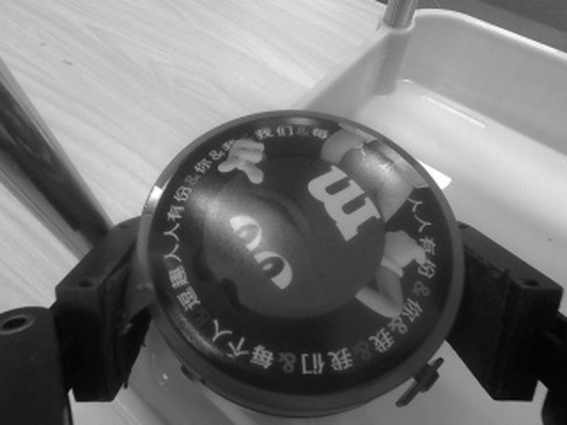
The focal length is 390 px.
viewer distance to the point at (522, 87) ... 19.2 cm
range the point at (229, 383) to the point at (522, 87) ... 19.7 cm
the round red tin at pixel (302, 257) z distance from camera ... 7.7 cm
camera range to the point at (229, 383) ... 6.5 cm
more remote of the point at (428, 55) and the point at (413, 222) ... the point at (428, 55)
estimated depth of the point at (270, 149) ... 8.7 cm
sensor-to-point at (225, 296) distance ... 7.2 cm
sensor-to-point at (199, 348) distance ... 6.8 cm
